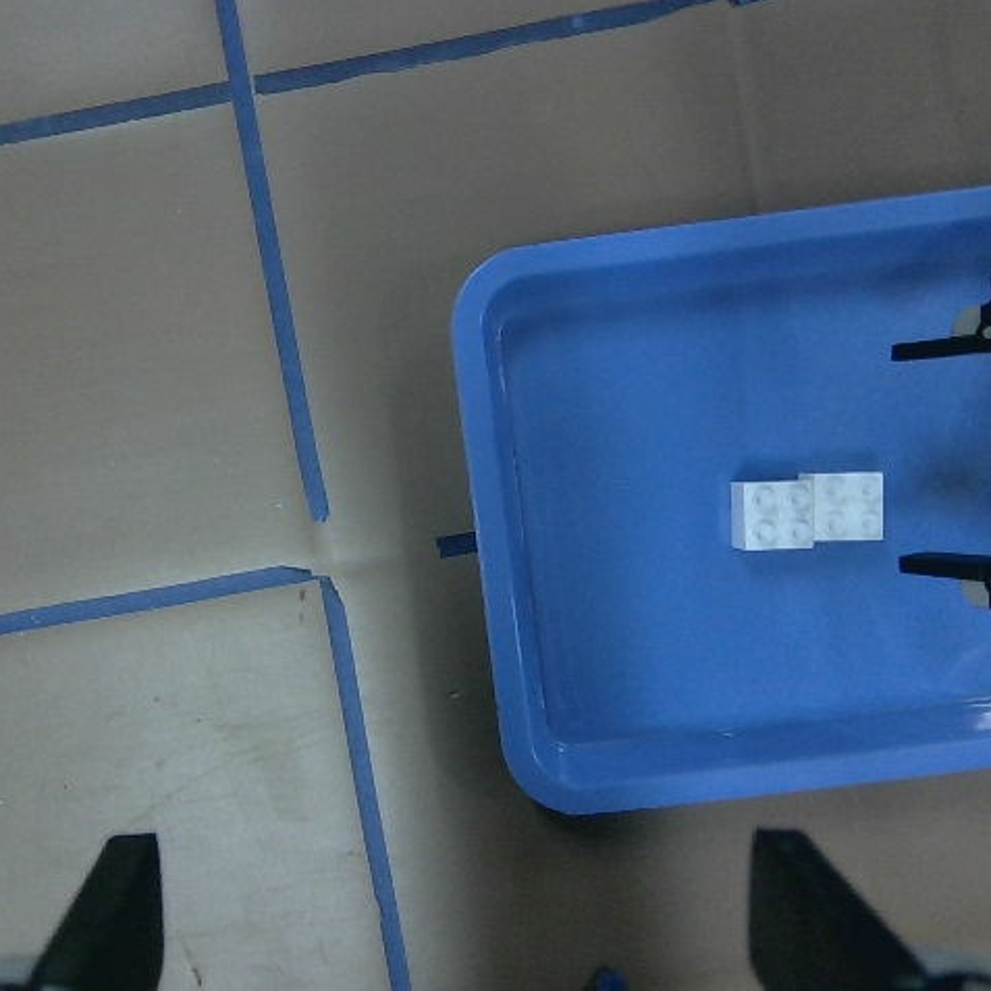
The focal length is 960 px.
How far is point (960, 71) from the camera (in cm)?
46.3
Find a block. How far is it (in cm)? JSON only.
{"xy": [769, 512], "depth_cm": 45.2}
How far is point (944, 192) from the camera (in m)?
0.436
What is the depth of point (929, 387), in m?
0.468
